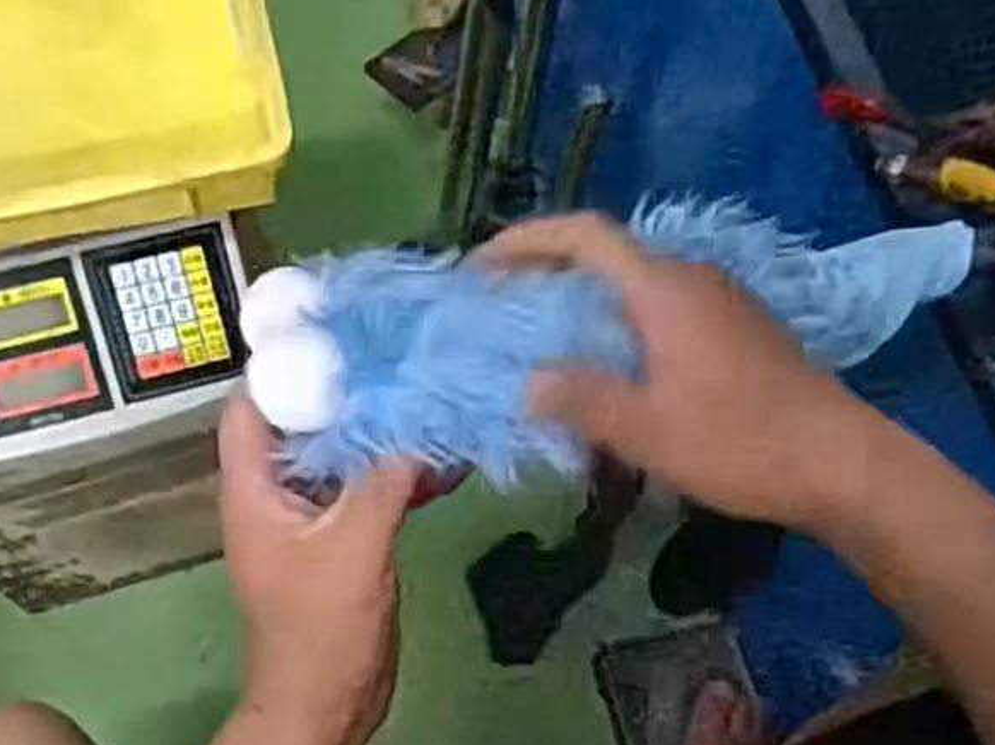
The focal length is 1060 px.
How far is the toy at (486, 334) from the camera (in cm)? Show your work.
Endpoints: (249, 389), (975, 264)
Physical span ~ 27.0 cm
Span in the image = sqrt((975 - 249)**2 + (389 - 264)**2) = 737 px
Distance = focal length * physical span / span in the image = 1060 * 27.0 / 737 = 38.8 cm
